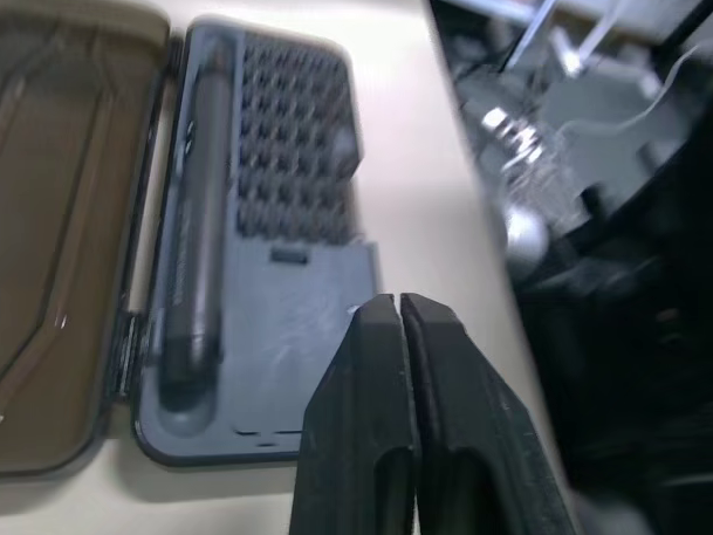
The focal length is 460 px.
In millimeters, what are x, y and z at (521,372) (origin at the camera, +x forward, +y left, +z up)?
(197, -71, -45)

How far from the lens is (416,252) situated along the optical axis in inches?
8.30

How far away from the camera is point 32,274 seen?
14.8 cm

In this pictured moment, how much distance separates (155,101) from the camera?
0.651 ft

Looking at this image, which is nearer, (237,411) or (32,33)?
(237,411)

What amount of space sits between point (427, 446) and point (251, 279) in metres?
0.119

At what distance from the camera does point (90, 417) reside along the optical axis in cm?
13.3

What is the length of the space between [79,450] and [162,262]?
61 mm

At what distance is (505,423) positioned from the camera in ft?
0.202

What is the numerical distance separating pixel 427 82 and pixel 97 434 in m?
0.253

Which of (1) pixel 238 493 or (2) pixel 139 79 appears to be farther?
(2) pixel 139 79

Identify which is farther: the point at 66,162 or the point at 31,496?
the point at 66,162

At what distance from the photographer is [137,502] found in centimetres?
13.1

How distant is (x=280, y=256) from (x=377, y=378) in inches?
4.53

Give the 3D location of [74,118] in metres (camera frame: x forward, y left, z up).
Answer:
(0.182, 0.113, 0.059)

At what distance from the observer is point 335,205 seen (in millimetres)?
193

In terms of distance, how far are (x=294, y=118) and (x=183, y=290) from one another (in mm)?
104

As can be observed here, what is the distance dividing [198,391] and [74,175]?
9.7 cm

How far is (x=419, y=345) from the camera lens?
0.239ft

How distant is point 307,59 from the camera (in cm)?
23.2

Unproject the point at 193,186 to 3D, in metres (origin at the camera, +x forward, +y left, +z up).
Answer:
(0.170, 0.060, 0.030)
